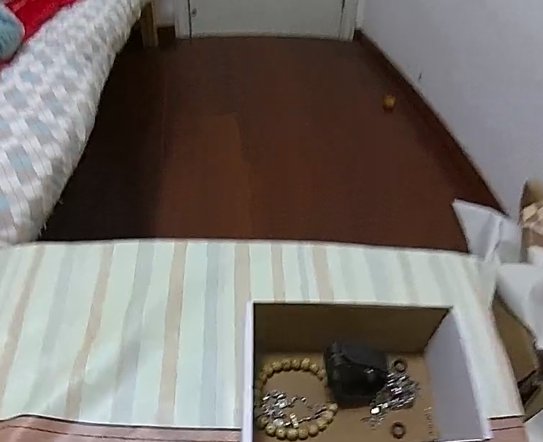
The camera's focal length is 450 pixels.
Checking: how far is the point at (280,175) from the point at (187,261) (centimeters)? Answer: Between the point at (280,175) and the point at (187,261), the distance is 89.5 cm.
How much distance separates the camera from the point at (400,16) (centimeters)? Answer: The range from the camera to the point at (400,16) is 176.3 cm.
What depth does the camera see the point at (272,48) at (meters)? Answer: The distance from the camera to the point at (272,48) is 2.095 m.
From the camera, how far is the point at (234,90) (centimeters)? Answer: The camera sees the point at (234,90) at a depth of 171.1 cm.
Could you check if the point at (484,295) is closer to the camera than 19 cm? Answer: No
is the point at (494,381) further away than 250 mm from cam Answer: Yes
